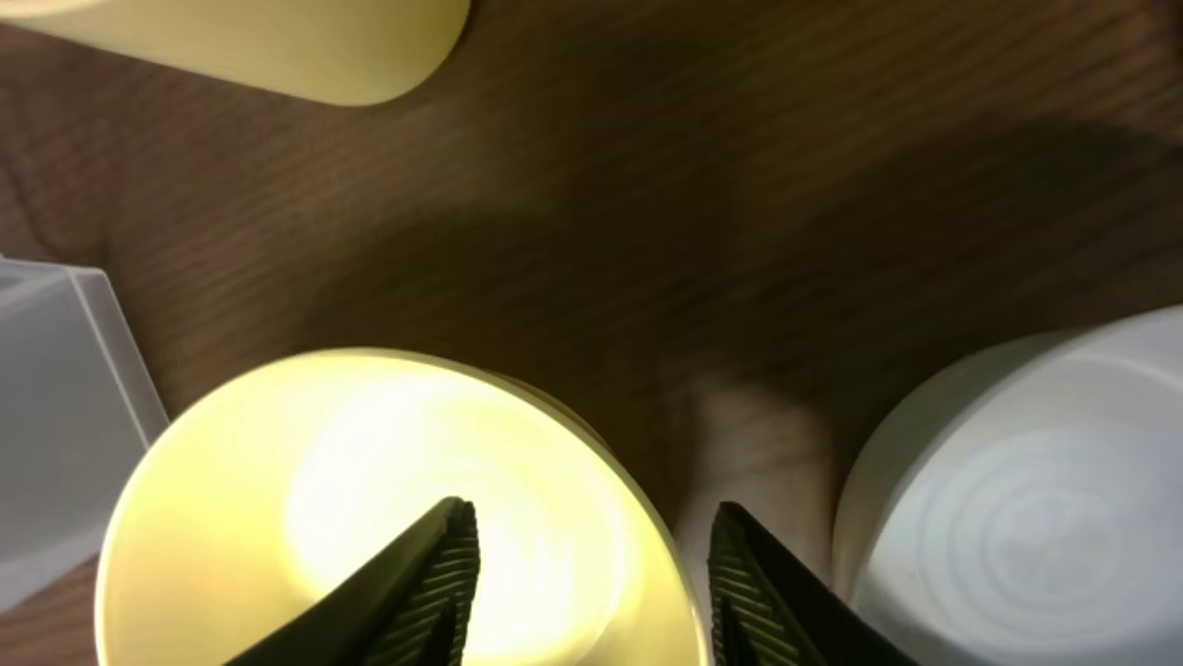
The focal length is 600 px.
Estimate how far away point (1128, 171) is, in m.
0.13
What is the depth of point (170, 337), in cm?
15.9
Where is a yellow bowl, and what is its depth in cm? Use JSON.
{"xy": [318, 452], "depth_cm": 14.4}
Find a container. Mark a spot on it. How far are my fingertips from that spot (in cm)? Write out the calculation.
Where the fingertips would meet: at (584, 551), depth ≈ 9.5 cm
Container: at (84, 419), depth ≈ 16.4 cm
Forward = object depth - fingertip depth = 16.4 - 9.5 = 6.9 cm
Right of the fingertips ≈ -13.9 cm
Down from the fingertips ≈ -1.0 cm
Distance = sqrt(forward^2 + right^2 + down^2) = sqrt(6.9^2 + (-13.9)^2 + (-1.0)^2) = 15.6 cm
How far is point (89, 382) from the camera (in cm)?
16.3
